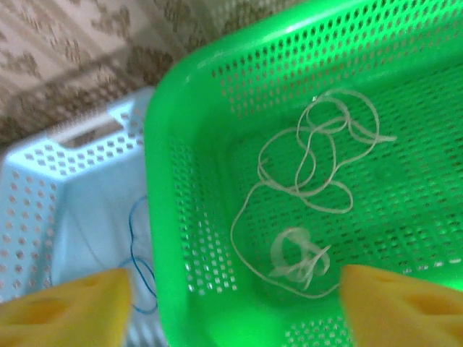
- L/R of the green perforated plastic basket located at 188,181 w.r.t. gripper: left
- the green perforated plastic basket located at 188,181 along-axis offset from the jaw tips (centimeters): 15.3
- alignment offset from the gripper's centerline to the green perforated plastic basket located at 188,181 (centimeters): 4.0 to the left, then 4.0 down
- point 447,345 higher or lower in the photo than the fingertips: lower
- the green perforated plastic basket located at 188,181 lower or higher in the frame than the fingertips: higher
